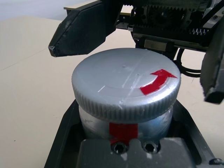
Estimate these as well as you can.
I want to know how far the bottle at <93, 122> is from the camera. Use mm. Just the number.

73

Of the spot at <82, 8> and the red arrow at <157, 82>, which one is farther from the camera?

spot at <82, 8>

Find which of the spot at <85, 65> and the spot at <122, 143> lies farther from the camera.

spot at <85, 65>

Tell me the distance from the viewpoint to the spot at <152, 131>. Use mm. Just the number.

71

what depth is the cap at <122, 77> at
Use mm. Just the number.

74

